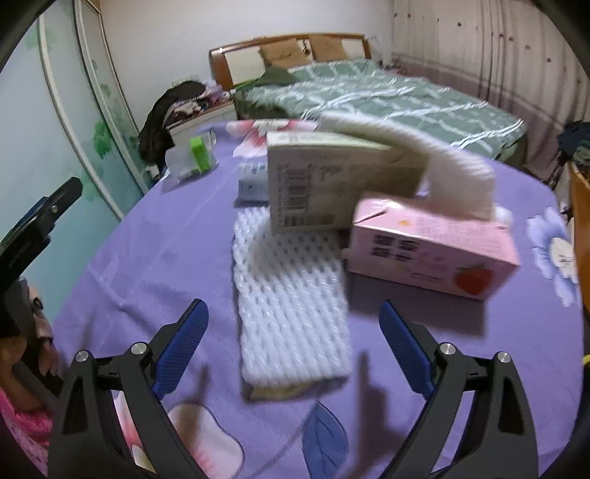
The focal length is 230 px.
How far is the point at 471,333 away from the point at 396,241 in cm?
9.6

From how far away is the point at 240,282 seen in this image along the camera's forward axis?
0.521ft

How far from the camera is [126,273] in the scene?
0.656 ft

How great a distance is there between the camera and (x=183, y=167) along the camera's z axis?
286mm

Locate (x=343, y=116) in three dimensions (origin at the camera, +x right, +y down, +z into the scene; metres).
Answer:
(0.038, -0.093, 0.147)

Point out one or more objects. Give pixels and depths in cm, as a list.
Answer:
- beige carton [313,184]: 14.6 cm

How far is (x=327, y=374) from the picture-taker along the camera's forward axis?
0.11m

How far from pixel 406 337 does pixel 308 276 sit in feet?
0.28

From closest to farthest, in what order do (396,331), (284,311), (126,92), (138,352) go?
(138,352)
(396,331)
(284,311)
(126,92)

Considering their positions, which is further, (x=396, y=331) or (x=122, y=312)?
(x=122, y=312)

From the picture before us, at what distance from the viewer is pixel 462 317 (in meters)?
0.13

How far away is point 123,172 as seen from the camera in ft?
3.62

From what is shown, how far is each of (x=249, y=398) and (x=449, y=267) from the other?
15.4cm

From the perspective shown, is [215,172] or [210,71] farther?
[210,71]

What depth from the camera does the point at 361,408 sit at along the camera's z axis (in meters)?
0.10

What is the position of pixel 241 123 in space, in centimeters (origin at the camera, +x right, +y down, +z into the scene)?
(-9.0, -20.8, 35.4)

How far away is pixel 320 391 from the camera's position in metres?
0.12

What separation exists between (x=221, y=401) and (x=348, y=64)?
2.59 meters
